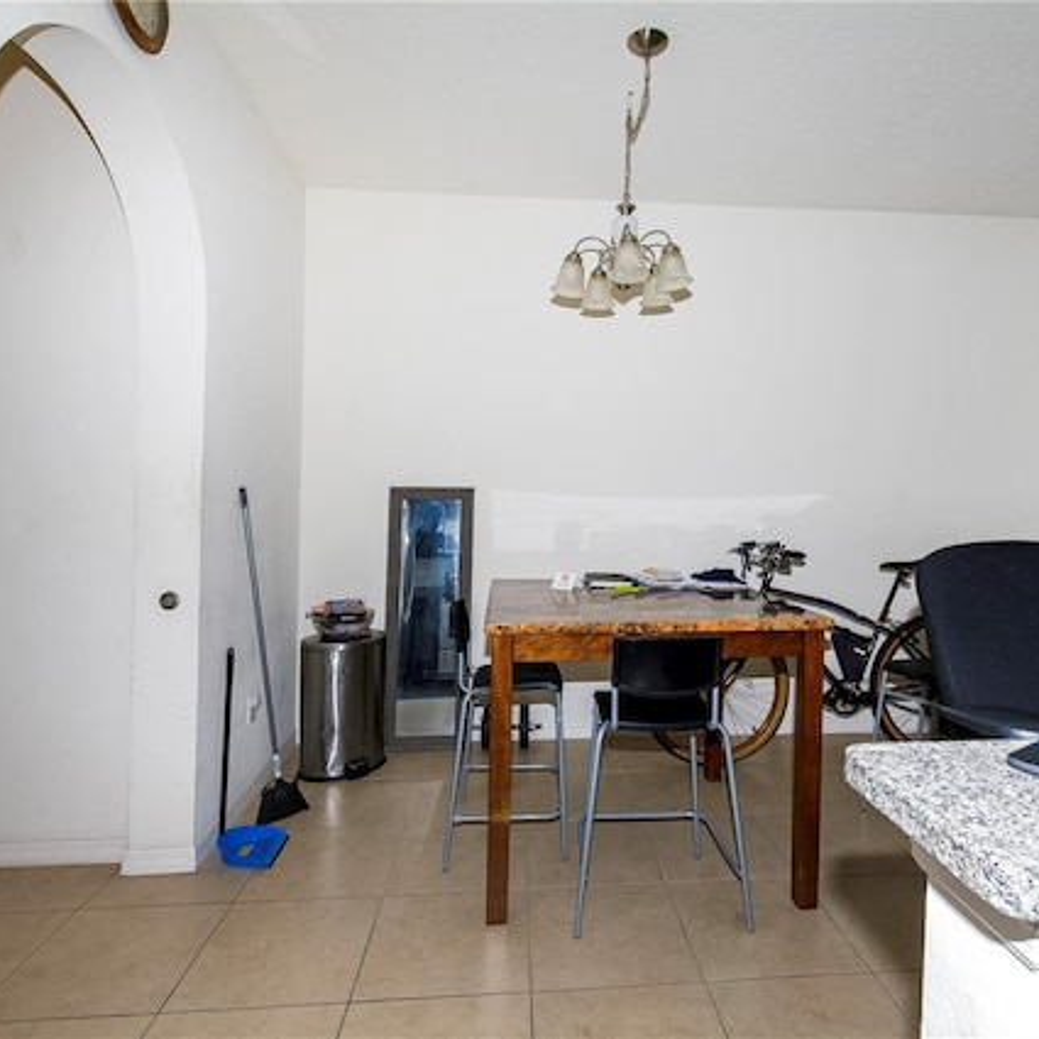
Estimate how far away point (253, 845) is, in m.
2.43
